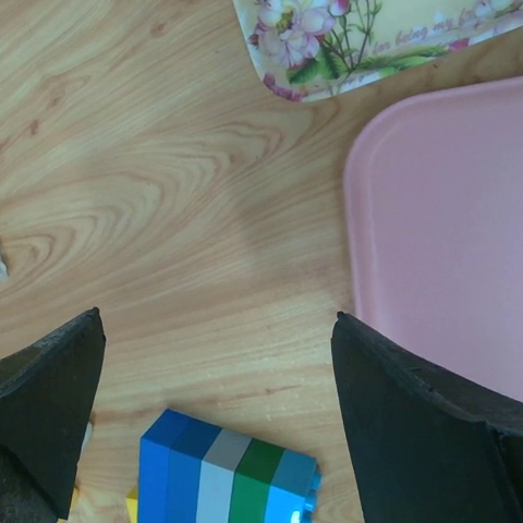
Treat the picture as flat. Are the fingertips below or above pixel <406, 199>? Below
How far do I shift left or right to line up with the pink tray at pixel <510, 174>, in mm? 119 millimeters right
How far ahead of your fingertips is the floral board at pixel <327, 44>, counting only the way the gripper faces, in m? 0.122 meters
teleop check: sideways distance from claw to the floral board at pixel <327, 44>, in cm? 4.6 centimeters right
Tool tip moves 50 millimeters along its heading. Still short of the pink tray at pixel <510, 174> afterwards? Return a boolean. True
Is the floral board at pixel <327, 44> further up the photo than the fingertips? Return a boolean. True
